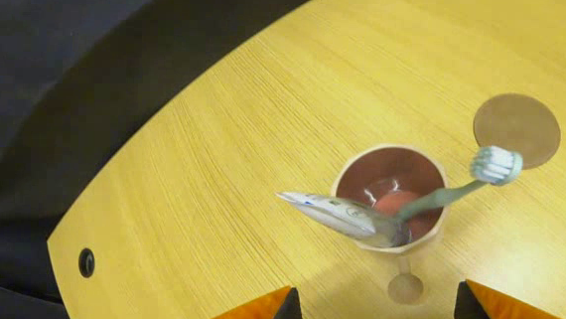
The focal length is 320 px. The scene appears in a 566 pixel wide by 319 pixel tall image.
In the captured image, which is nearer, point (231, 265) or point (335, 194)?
point (335, 194)

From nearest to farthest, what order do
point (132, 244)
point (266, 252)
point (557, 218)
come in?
point (557, 218) < point (266, 252) < point (132, 244)

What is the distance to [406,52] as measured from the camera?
0.331 metres

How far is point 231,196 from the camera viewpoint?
0.327 metres

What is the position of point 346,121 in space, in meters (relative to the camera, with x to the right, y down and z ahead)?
(0.063, -0.044, 0.316)

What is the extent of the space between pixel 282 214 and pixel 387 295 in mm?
126

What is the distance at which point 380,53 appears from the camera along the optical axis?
0.344 meters

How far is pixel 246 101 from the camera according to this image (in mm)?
387

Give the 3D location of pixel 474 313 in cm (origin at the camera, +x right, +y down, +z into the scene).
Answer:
(7.6, 7.6, 10.2)

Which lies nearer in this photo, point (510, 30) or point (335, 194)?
point (335, 194)

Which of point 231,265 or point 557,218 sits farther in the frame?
point 231,265

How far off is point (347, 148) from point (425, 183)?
0.115 m

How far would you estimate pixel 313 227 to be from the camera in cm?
27.6

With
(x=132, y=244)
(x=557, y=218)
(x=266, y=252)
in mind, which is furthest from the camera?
(x=132, y=244)

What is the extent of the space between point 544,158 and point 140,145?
0.498m

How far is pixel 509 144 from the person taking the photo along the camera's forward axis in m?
0.234

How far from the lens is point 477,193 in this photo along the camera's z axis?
22.9 centimetres

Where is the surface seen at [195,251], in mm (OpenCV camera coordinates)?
(-97, 106, 313)

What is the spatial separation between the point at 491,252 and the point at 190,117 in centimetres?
39.0

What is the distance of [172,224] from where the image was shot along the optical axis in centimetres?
34.2

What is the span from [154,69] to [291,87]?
0.192 metres

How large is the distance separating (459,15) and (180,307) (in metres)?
0.517

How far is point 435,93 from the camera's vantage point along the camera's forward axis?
290 millimetres
